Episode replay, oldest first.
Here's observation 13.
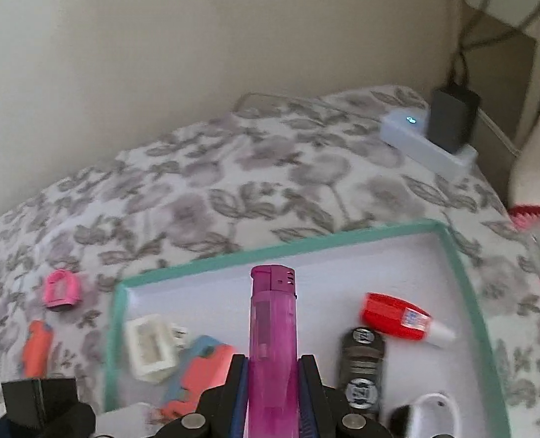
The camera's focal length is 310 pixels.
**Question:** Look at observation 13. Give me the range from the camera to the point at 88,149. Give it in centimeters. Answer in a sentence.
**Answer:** The point at 88,149 appears at a camera distance of 50.3cm.

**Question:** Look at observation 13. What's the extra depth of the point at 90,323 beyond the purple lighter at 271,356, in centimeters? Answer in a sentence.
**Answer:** From the viewpoint, the point at 90,323 is farther than the purple lighter at 271,356 by approximately 16.3cm.

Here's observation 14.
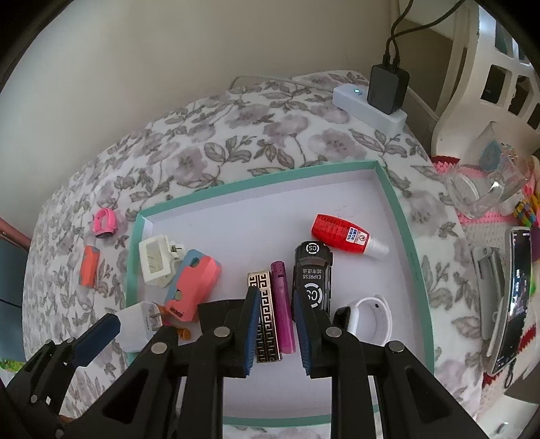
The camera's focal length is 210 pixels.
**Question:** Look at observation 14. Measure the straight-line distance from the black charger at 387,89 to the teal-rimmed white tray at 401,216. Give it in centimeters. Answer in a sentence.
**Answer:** As the crow flies, the black charger at 387,89 to the teal-rimmed white tray at 401,216 is 17.2cm.

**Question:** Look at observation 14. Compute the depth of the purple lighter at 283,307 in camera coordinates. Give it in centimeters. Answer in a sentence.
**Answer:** Looking through the camera, the purple lighter at 283,307 is about 16.6cm away.

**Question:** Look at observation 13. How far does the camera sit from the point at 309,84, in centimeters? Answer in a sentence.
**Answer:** The point at 309,84 has a depth from the camera of 47.5cm.

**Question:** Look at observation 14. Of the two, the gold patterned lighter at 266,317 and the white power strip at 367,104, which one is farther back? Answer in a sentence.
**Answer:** Ranking the gold patterned lighter at 266,317 and the white power strip at 367,104 by depth, the farther comes out as the white power strip.

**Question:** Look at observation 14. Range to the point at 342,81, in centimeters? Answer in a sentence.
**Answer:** The point at 342,81 sits 30.8cm from the camera.

